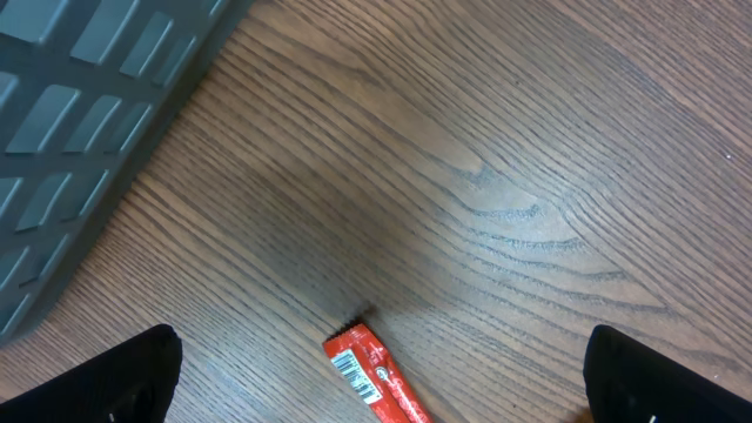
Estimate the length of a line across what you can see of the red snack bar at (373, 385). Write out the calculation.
Physical span ≈ 2.6 cm
Edge pixels: (361, 395), (395, 367)
Span in the image = √((395 - 361)² + (395 - 367)²) = 44 px
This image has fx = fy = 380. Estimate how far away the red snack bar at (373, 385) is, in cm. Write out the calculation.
Depth = focal length · physical span / span in the image = 380 · 2.6 / 44 = 22.5 cm
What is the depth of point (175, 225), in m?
0.22
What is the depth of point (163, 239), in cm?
22.4
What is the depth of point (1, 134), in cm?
11.2
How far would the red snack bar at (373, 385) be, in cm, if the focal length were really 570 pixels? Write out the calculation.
Depth = focal length · physical span / span in the image = 570 · 2.6 / 44 = 33.7 cm
